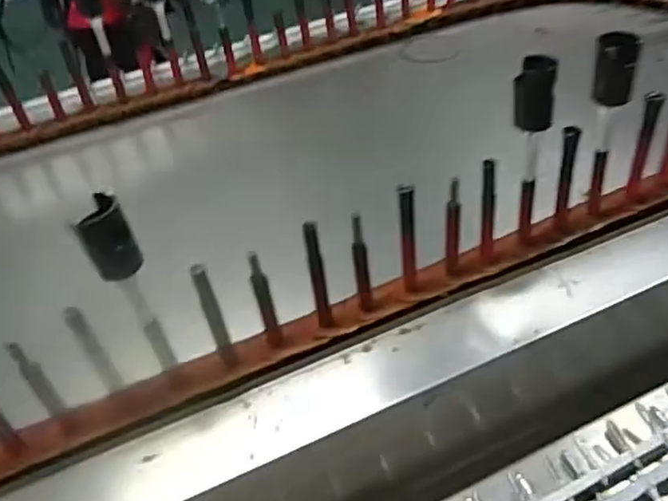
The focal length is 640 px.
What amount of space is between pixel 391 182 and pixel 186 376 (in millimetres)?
804

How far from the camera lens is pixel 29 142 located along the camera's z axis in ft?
3.65

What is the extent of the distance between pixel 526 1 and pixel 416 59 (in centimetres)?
30.4

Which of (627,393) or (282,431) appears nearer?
(282,431)

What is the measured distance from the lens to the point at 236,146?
4.151 ft

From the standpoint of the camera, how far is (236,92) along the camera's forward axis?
121.4 centimetres

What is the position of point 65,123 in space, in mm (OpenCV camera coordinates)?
(-467, -223, 1124)

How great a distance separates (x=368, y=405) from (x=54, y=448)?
298 millimetres

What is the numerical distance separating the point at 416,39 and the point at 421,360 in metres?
0.77

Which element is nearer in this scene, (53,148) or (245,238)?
(53,148)

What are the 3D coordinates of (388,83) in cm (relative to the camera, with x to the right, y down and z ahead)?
(11.0, -33.7, 126.9)

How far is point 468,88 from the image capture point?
1.25m

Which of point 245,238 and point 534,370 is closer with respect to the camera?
point 534,370

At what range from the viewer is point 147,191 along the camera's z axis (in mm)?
1238

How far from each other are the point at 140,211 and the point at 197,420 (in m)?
0.68

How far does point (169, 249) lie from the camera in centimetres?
127.6

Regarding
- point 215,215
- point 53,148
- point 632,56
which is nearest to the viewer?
point 632,56

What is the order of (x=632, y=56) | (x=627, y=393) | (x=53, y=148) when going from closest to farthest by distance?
(x=632, y=56) < (x=627, y=393) < (x=53, y=148)

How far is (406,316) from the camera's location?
707 mm

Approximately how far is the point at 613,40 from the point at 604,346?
0.39m

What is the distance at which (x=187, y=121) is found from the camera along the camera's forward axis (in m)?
1.20

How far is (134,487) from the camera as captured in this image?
2.036ft

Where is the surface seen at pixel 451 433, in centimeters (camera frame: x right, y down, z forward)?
(14.8, 22.9, 80.5)
